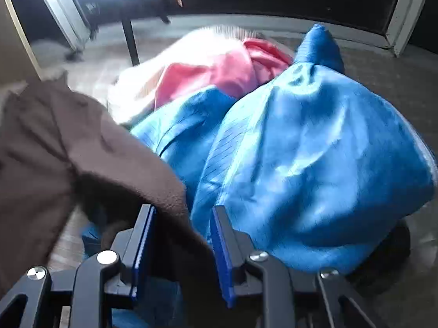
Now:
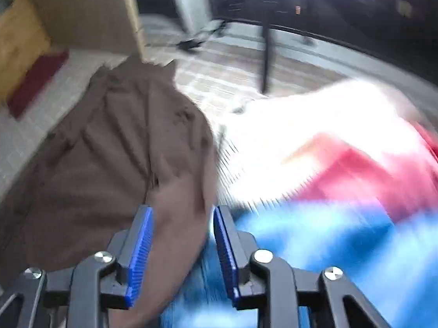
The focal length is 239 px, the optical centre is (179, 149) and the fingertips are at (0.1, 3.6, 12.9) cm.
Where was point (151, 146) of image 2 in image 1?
[62, 137]
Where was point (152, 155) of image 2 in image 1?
[64, 142]
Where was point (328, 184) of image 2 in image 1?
[175, 92]
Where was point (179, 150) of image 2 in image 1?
[82, 130]
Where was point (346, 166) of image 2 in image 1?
[186, 78]
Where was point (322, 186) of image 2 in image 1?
[171, 95]
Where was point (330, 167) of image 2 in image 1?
[175, 83]
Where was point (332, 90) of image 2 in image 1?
[179, 42]
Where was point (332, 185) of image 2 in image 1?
[178, 92]
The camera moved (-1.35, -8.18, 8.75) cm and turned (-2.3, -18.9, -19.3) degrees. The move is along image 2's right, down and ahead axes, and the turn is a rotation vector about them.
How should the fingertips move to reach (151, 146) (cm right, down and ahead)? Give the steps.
Match in image 1: (62, 137)
Lens distortion: too large to triangulate
Estimated depth: about 35.7 cm
Right of the camera = (x - centre x) * depth / focal length = (151 - 179) * 35.7 / 239 = -4.2 cm
Down from the camera = (y - centre y) * depth / focal length = (146 - 149) * 35.7 / 239 = -0.4 cm
From the fingertips = (right, down, depth) - fingertips = (-4.2, -0.4, 35.7) - (0.1, 3.6, 12.9) = (-4.3, -4.0, 22.8) cm
Between the fingers? no
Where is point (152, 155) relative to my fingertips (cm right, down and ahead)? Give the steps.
Match in image 1: (64, 142)
Lens distortion: too large to triangulate
Estimated depth: about 34.7 cm
Right of the camera = (x - centre x) * depth / focal length = (152 - 179) * 34.7 / 239 = -3.9 cm
Down from the camera = (y - centre y) * depth / focal length = (155 - 149) * 34.7 / 239 = 0.9 cm
From the fingertips = (right, down, depth) - fingertips = (-3.9, 0.9, 34.7) - (0.1, 3.6, 12.9) = (-4.0, -2.7, 21.8) cm
Between the fingers? no
